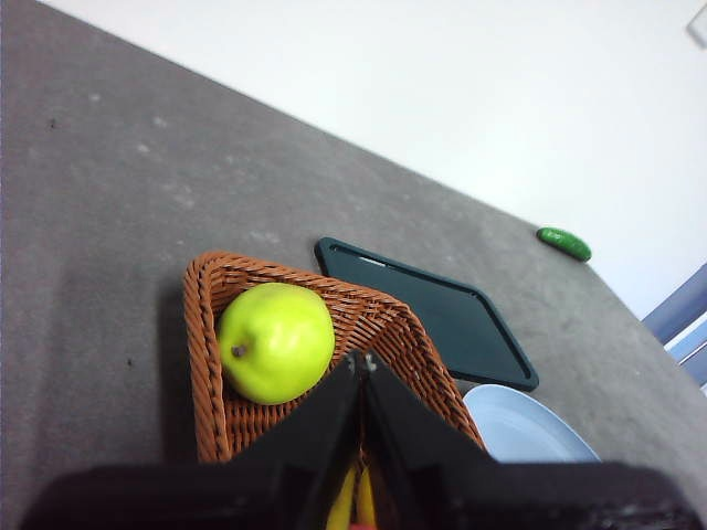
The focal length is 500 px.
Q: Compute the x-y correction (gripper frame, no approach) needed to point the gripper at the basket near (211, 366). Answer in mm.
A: To center the basket near (211, 366) on the tool axis, the gripper moves 77 mm to the left and 66 mm down.
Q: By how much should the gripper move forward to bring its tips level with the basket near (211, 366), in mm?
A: 116 mm ahead.
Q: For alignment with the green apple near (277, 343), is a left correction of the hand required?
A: Yes
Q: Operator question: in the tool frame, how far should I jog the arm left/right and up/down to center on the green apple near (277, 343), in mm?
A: The alignment correction needed for the green apple near (277, 343) in the gripper frame is 48 mm to the left and 69 mm down.
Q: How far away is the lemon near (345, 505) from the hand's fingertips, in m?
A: The fingertips are 0.028 m from the lemon near (345, 505).
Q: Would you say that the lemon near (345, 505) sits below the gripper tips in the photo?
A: Yes.
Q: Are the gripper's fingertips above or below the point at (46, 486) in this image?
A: In the image, the gripper's fingertips are above the point at (46, 486).
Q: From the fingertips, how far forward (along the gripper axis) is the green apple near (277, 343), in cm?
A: Still 14.3 cm.
